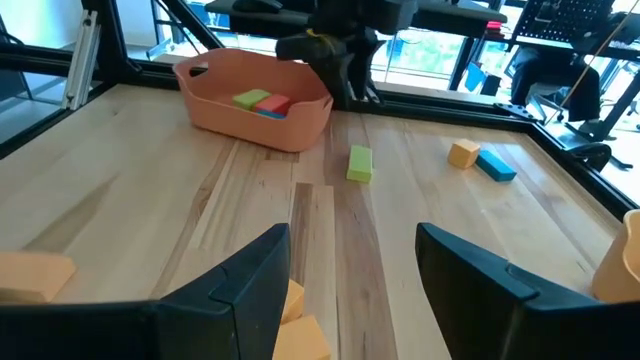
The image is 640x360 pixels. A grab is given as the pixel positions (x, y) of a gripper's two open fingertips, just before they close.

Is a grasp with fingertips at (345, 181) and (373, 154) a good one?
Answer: Yes

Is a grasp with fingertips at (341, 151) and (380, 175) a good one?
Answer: No

